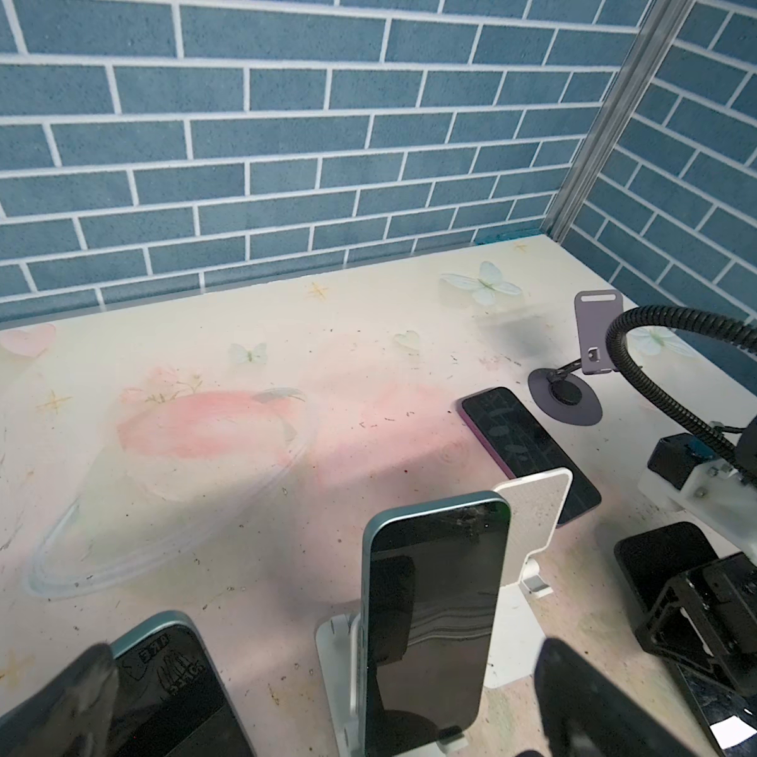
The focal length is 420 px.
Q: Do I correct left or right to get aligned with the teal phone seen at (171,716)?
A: left
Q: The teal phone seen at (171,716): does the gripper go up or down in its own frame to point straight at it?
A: down
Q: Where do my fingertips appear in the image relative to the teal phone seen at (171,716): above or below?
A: above
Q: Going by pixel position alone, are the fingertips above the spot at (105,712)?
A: yes
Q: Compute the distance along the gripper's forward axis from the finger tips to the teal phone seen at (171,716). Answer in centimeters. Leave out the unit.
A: 2.9
